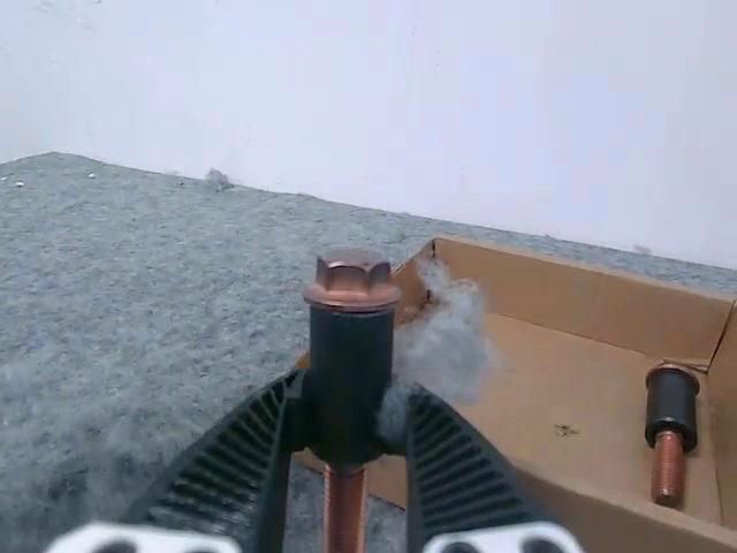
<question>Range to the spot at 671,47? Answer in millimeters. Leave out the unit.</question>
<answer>401</answer>
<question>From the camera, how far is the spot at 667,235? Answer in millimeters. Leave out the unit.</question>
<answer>451</answer>
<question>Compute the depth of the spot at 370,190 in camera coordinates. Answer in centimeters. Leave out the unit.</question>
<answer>55.3</answer>
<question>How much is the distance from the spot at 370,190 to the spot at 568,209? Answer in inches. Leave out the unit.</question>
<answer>7.9</answer>
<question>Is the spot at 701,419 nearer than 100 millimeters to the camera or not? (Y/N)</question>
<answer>N</answer>
